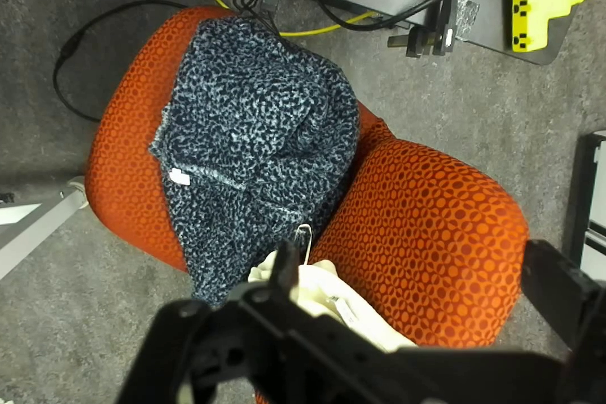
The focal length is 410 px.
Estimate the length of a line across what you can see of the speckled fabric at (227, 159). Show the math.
True size ~ 36.0 cm
Edges: (156, 132), (338, 201)
Size in the image = sqrt((338 - 156)**2 + (201 - 132)**2) = 195 px
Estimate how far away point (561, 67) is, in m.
1.39
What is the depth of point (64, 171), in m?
1.28
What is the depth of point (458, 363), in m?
0.09
